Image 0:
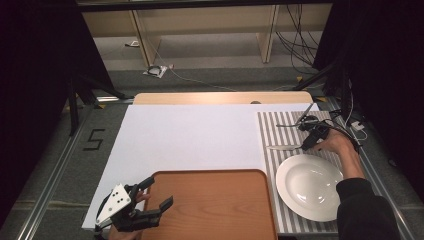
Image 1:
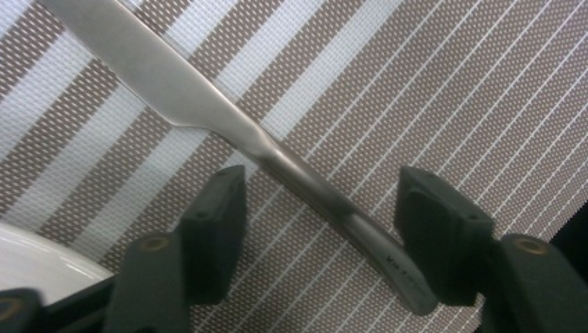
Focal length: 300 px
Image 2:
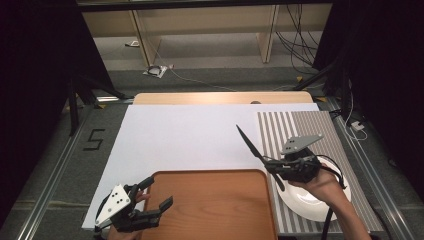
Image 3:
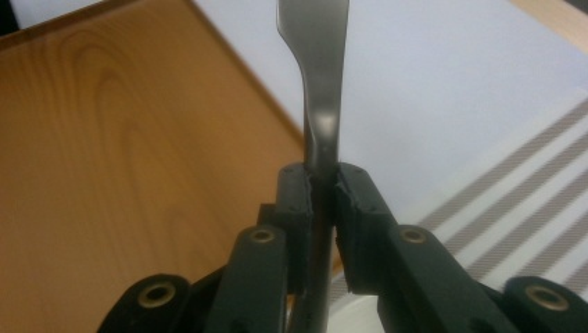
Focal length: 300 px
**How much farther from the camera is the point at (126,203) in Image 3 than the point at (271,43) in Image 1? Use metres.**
0.13

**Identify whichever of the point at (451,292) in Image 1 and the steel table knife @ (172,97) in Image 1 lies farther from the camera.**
steel table knife @ (172,97) in Image 1

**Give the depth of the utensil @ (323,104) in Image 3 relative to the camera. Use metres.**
0.08

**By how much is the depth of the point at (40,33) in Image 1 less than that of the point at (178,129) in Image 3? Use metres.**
0.17

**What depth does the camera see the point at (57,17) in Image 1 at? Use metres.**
0.10

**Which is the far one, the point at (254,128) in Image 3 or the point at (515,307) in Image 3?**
point at (254,128) in Image 3

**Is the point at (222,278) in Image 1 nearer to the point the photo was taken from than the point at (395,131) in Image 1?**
yes

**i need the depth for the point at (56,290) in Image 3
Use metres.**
0.21

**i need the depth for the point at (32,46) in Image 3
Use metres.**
0.32

